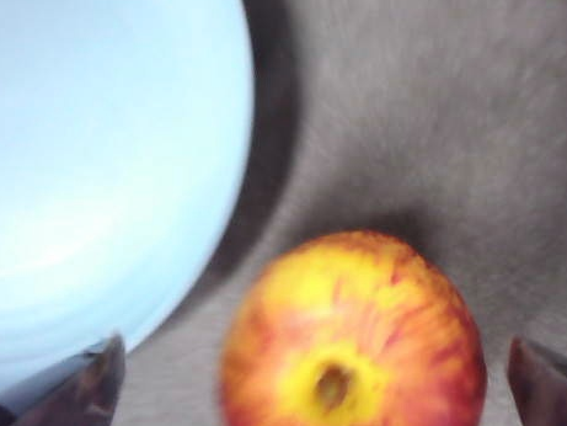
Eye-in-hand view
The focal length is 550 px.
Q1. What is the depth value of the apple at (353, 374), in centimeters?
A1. 12.7 cm

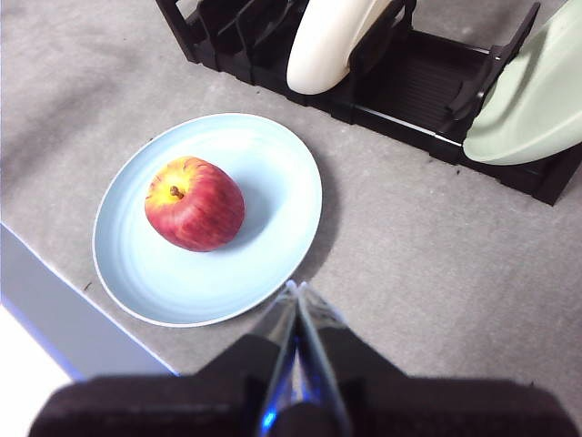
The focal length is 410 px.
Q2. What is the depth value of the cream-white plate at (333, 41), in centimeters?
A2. 27.6 cm

